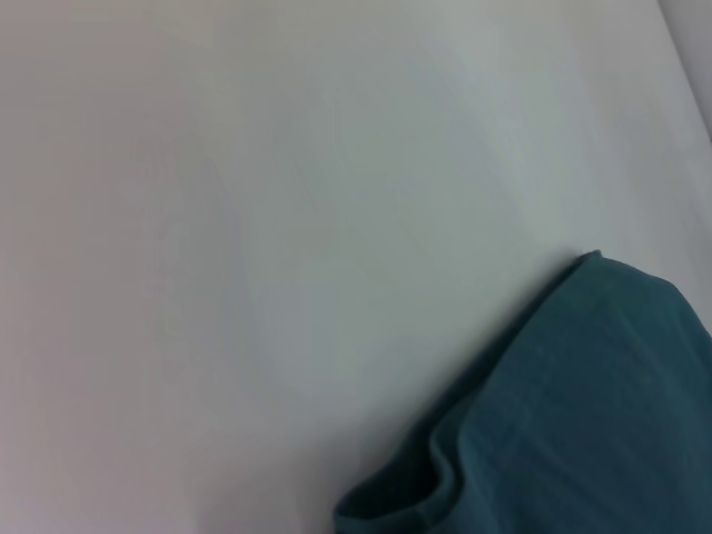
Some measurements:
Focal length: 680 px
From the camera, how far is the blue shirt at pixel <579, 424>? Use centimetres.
It's about 23.6 cm away.
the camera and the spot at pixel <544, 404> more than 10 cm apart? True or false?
true
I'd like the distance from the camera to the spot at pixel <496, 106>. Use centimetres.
The spot at pixel <496, 106> sits about 35.2 cm away.
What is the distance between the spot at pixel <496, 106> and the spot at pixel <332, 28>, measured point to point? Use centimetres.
I get 11.8 cm.
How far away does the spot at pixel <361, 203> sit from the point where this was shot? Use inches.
Estimated at 9.7 in.
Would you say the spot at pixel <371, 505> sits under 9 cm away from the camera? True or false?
false
